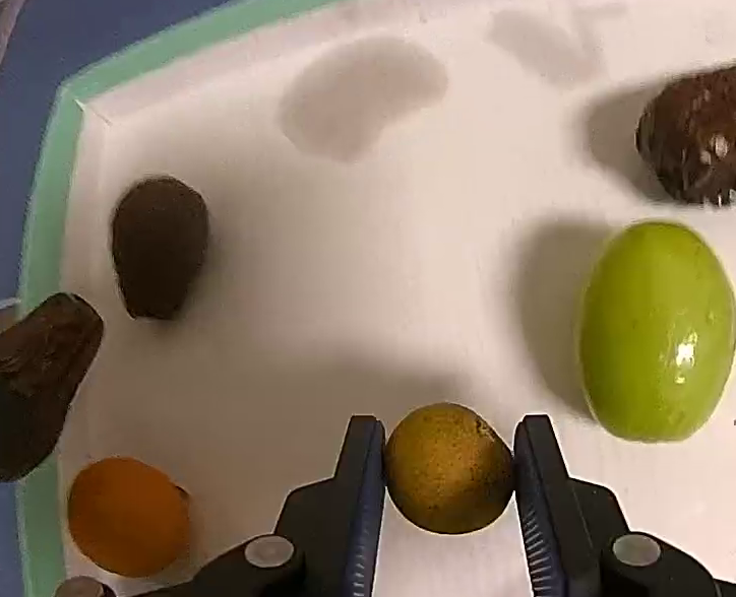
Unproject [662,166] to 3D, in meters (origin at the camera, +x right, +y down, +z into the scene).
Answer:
(0.075, -0.034, 0.145)

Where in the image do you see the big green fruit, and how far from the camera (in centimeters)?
(657, 331), 11.8 centimeters

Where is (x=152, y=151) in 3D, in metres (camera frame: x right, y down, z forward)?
(-0.084, -0.055, 0.225)

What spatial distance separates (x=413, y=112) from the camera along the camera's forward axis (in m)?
0.195

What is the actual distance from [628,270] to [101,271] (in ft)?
0.586

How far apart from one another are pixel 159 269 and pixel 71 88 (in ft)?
0.322

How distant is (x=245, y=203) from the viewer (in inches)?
8.01

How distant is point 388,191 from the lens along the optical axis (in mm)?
188

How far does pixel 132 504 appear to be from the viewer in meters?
0.152

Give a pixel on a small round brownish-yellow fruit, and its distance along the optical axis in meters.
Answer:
(448,466), 0.110 meters

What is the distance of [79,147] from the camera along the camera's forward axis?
0.730 feet

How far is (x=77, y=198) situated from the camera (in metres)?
0.218

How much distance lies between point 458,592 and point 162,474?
8.6 cm

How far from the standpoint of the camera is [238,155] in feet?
0.692

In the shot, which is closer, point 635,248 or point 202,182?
point 635,248

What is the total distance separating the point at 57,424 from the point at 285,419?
6.5 cm

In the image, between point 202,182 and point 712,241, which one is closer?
point 712,241

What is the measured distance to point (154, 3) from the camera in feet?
0.850

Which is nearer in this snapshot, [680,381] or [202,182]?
[680,381]
